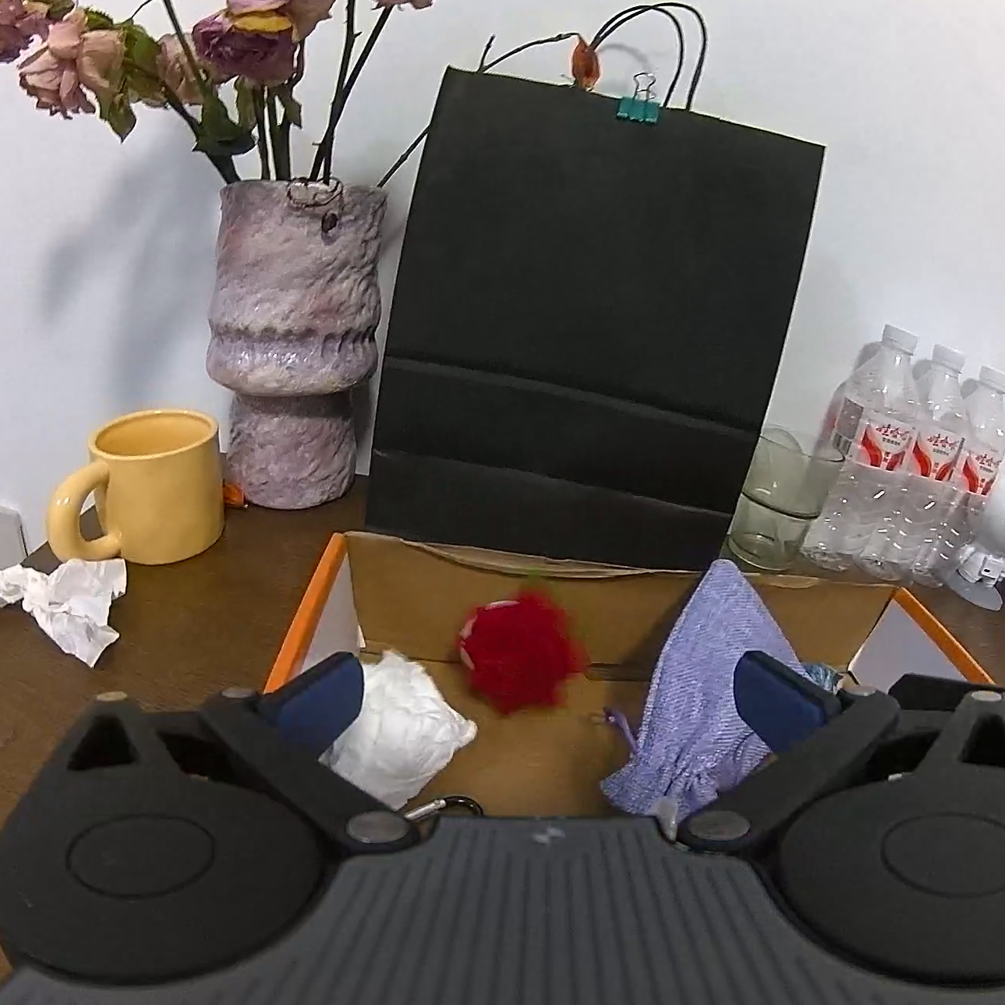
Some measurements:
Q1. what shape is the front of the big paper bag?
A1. it's a tall rectangle, tilted a bit in the picture.

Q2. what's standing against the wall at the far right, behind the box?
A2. it's a row of clear plastic bottles with red and white labels.

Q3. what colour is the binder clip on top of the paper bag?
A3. teal green

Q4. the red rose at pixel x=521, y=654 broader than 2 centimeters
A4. Yes.

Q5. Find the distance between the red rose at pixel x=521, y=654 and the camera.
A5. Roughly 25.8 centimeters.

